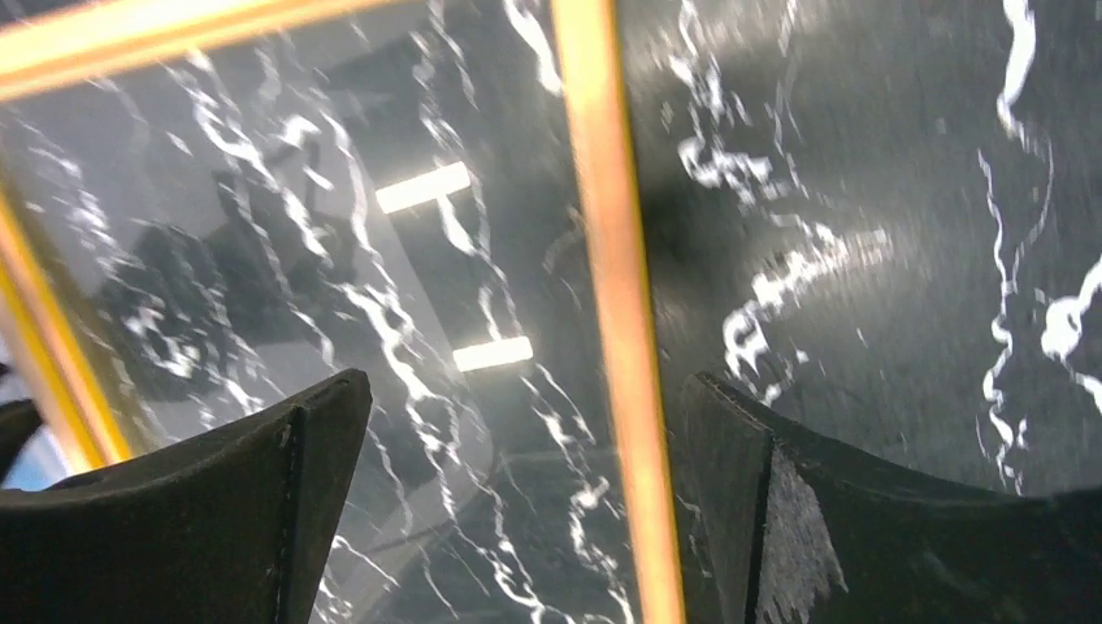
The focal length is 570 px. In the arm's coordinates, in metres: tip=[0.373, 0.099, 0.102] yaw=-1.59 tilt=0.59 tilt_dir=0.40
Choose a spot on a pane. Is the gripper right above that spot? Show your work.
Pane: pixel (300, 191)
Going straight down, the gripper lands at: (587, 289)
Gap right in the picture ~ -0.127 m
Gap up in the picture ~ 0.037 m
Picture right, in the arm's axes = (cos(yaw), sin(yaw)) = (cos(-1.59), sin(-1.59)) = (-0.019, -1.000)
Picture up, in the arm's axes = (-sin(yaw), cos(yaw)) = (1.000, -0.019)
Move = gap right * picture right + gap up * picture up = -0.127 * (-0.019, -1.000) + 0.037 * (1.000, -0.019) = (0.039, 0.126) m
Target = tip + move = (0.373, 0.099) + (0.039, 0.126) = (0.412, 0.225) m
Length of the move = sqrt(0.039**2 + 0.126**2) = 0.132 m
Lined up (within 0.02 m)? 0.132 >= 0.02, so no
